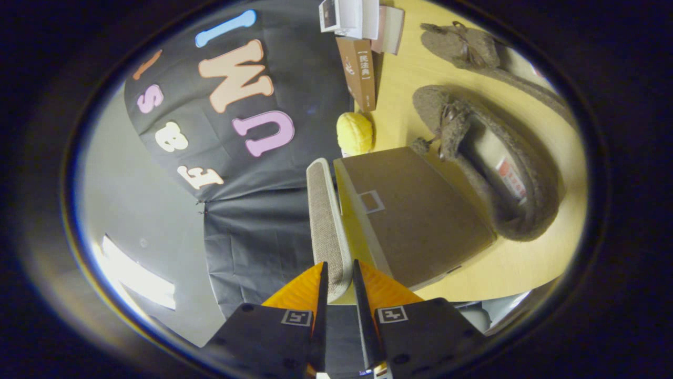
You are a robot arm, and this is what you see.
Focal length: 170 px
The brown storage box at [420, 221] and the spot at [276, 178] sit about 116.5cm from each other.
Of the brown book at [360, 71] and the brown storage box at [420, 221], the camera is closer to the brown storage box.
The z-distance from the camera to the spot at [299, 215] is 122.6cm.
